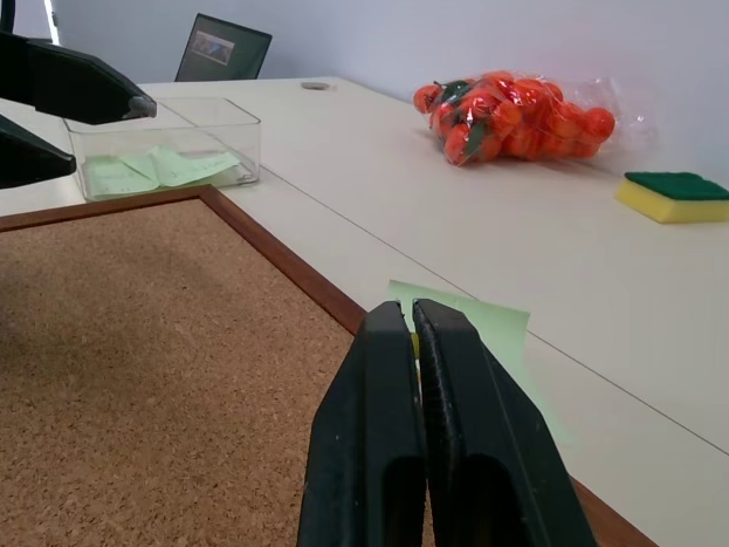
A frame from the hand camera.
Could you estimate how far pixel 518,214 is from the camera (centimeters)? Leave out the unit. 42.8
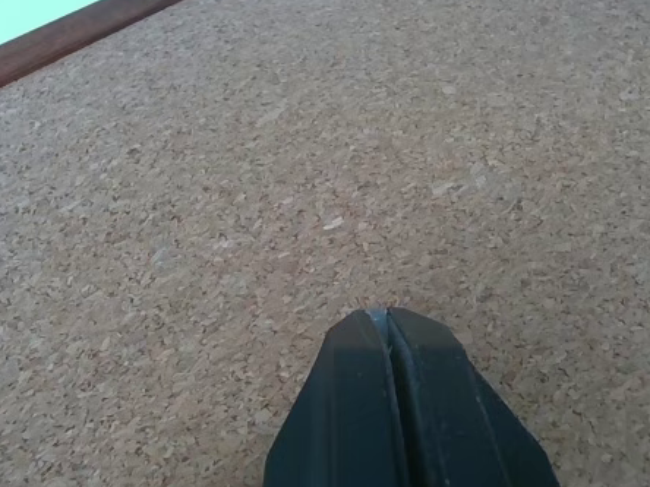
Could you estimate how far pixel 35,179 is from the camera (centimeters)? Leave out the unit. 14.0
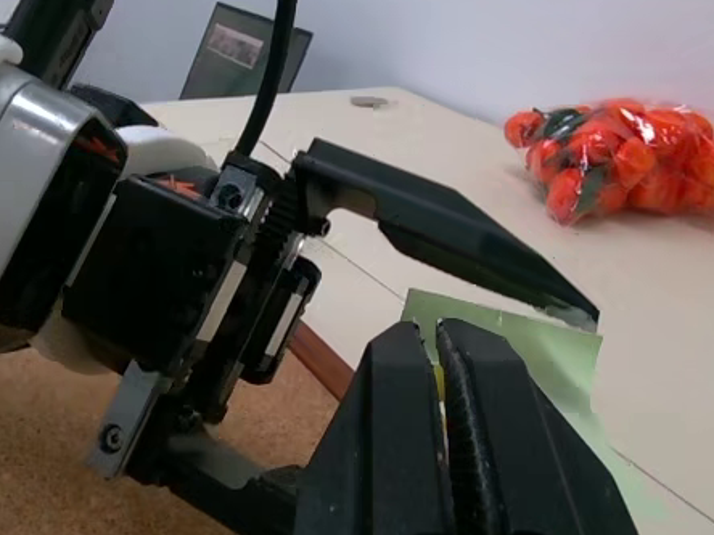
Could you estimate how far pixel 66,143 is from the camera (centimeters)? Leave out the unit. 9.9
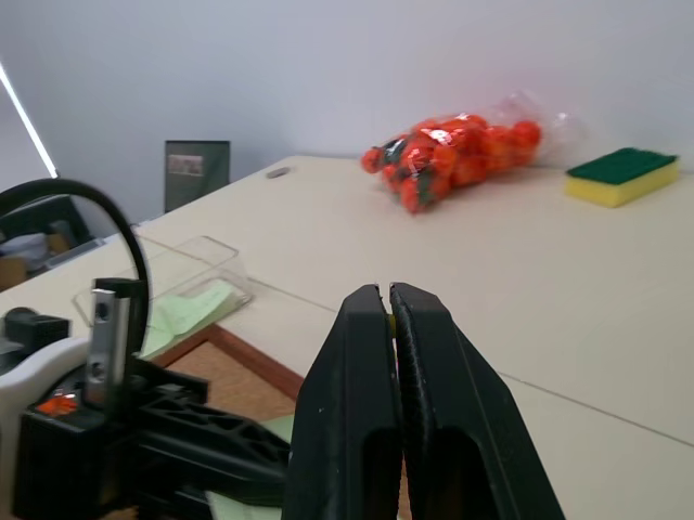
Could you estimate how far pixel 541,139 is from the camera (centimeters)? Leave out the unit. 55.6
